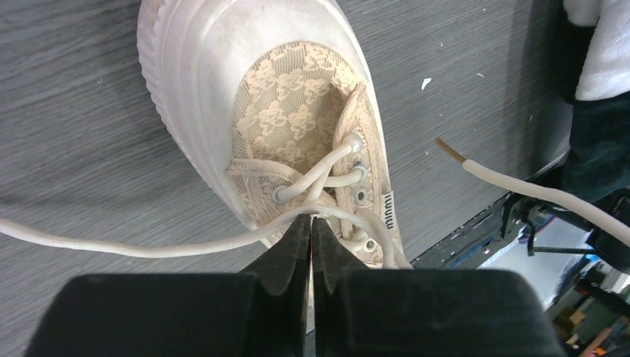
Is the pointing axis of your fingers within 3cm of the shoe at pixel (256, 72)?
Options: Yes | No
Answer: No
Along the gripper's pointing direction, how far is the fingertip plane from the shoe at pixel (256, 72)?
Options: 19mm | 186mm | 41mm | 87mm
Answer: 19mm
